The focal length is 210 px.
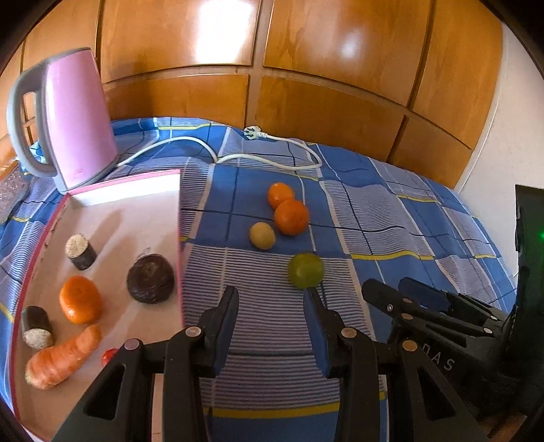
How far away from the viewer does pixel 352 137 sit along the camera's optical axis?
1.464ft

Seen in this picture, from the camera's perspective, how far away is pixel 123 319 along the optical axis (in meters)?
0.130

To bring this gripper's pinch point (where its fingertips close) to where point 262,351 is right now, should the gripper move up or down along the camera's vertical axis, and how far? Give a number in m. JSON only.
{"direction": "down", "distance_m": 0.052}

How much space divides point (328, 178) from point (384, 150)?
283mm

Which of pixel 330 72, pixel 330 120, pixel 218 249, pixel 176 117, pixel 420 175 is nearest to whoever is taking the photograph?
pixel 218 249

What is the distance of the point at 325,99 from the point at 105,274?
493mm

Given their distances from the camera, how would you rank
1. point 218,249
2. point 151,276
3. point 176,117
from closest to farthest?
1. point 151,276
2. point 218,249
3. point 176,117

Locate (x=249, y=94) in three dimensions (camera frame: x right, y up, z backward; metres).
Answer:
(-0.044, 0.301, -0.368)

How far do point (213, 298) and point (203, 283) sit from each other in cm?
1.8

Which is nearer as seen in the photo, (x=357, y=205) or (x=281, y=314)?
(x=281, y=314)

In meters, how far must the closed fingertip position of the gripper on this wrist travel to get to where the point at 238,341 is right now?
0.052

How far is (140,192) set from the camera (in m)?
0.231

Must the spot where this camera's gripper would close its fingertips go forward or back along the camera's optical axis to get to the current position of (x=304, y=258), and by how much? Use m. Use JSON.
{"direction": "forward", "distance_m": 0.049}

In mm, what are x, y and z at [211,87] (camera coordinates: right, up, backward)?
(-123, 312, -344)

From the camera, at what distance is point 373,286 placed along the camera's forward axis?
14.2 centimetres

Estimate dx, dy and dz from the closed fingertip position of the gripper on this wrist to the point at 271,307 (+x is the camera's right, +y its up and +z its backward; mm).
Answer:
(2, -26, -39)

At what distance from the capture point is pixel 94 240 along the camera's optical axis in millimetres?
176

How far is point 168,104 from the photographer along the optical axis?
35.3 cm

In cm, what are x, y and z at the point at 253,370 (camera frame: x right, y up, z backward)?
(-1.2, -9.7, -12.9)

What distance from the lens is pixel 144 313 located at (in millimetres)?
139

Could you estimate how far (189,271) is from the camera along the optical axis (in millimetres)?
179

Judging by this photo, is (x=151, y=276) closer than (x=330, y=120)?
Yes

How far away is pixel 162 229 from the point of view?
7.97 inches

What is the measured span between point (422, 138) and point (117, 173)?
28.54 inches

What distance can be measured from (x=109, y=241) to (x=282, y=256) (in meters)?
0.190

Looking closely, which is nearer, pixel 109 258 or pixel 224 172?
pixel 109 258

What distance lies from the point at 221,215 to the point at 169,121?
0.994 ft
